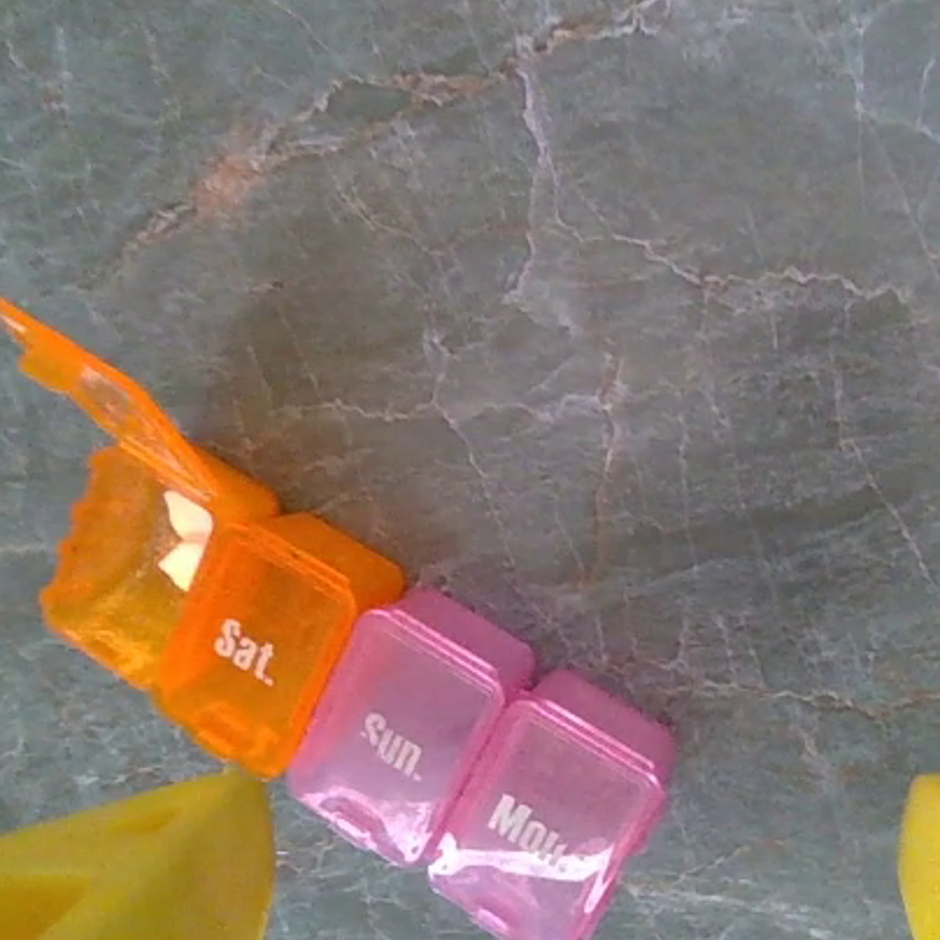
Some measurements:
- Is the containers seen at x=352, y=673 positioned to the left or right of the gripper in this frame?
= left
- How far to go forward till I'm level with the containers? I need it in millimeters. Roughly is fine.
= 53
